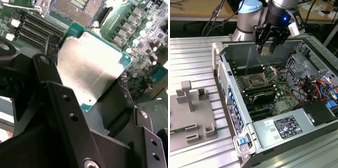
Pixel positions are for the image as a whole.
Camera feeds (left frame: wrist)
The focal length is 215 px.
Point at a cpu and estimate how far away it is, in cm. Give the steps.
Location: (92, 71)
Endpoints: (62, 44), (109, 85)
Span in pixels = √((109 − 62)² + (85 − 44)²) = 62 px
Actual span ≈ 4.5 cm
Distance = focal length × actual span ÷ span in pixels = 215 × 4.5 ÷ 62 = 15.6 cm
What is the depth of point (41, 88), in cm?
9.6
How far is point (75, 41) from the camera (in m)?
0.140
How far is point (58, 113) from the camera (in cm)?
8.2
